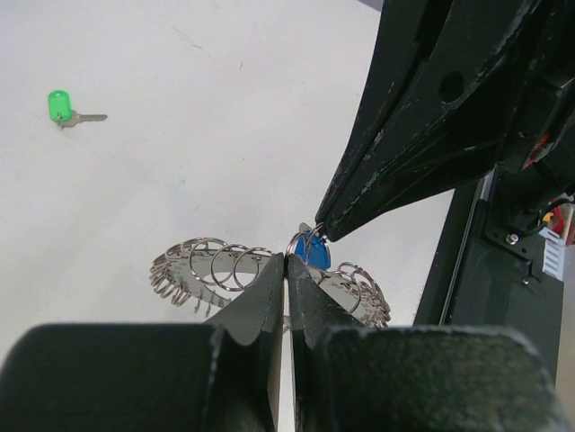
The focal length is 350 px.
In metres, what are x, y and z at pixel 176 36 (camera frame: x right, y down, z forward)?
(-0.162, -0.265, 0.500)

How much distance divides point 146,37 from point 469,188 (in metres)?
0.498

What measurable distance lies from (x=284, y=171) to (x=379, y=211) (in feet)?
0.930

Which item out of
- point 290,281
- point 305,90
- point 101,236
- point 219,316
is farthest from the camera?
point 305,90

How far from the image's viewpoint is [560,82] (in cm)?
11.4

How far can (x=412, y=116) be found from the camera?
12.1 cm

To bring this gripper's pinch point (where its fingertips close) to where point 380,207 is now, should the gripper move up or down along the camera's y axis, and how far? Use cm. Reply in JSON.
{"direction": "up", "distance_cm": 2.4}

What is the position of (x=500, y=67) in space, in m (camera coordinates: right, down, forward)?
(0.069, -0.051, 0.115)

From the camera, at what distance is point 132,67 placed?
1.505 ft

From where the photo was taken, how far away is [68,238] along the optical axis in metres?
0.349

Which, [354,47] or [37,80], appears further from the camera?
[354,47]

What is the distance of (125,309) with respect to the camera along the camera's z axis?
1.088ft

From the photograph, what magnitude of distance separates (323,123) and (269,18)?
219mm

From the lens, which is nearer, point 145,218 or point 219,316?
point 219,316

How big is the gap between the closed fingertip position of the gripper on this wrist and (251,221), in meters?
0.251

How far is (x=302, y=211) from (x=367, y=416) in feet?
1.271

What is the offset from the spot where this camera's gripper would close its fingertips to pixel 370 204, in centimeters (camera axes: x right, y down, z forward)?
(3.7, -2.4, 0.3)

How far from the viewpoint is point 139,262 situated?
0.353m

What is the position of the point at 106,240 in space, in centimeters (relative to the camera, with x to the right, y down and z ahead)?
(-18.6, 1.9, 35.5)

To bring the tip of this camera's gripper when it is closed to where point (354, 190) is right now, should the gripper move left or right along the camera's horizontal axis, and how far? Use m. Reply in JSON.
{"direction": "right", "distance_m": 0.028}

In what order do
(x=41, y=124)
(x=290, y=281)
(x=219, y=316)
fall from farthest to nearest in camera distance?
1. (x=41, y=124)
2. (x=290, y=281)
3. (x=219, y=316)

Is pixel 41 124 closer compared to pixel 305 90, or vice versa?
pixel 41 124

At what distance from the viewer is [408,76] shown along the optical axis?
0.398 feet

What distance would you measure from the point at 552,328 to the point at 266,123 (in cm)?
42.6

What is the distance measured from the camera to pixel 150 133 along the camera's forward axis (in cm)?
42.1

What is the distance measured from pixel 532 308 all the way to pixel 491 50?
42.2 cm

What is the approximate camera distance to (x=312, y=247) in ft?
0.537
